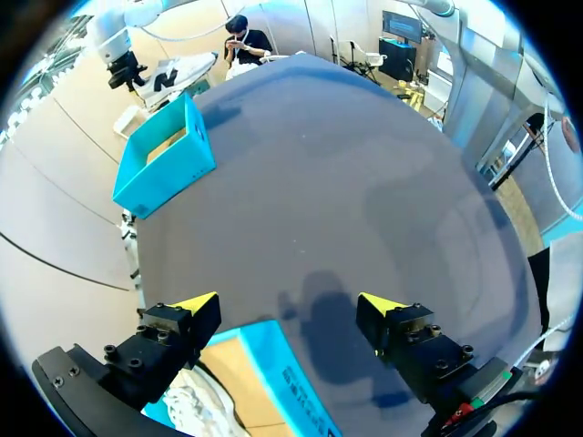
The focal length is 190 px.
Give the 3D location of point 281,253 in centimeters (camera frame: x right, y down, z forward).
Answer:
(-1.5, 5.8, 36.0)

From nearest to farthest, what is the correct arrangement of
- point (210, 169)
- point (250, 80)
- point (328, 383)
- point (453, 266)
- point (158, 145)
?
point (328, 383) < point (453, 266) < point (210, 169) < point (158, 145) < point (250, 80)

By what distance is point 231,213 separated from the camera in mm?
419

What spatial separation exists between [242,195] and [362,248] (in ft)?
0.93

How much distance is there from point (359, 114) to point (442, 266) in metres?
0.46

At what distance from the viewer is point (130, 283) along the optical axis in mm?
1189

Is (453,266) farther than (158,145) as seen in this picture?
No

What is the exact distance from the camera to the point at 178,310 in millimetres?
68

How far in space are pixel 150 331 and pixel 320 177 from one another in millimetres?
403

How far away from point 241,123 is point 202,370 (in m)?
0.68

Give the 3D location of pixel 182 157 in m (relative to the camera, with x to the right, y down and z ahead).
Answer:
(-0.265, -0.163, 0.405)

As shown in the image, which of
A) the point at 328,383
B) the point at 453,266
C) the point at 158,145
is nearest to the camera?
the point at 328,383

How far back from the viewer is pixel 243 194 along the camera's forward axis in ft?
1.42

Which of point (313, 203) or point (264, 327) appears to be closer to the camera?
point (264, 327)

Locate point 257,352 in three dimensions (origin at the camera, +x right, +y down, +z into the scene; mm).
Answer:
(-37, 150, 184)

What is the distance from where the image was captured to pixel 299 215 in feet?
1.26

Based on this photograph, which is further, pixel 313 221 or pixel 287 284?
pixel 313 221

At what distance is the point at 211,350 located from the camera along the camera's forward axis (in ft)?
0.98

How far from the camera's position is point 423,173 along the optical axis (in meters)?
0.36

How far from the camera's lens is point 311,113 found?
509 mm

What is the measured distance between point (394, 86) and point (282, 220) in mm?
2553

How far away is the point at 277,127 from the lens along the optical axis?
20.09 inches

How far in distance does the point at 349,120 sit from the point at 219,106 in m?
0.54
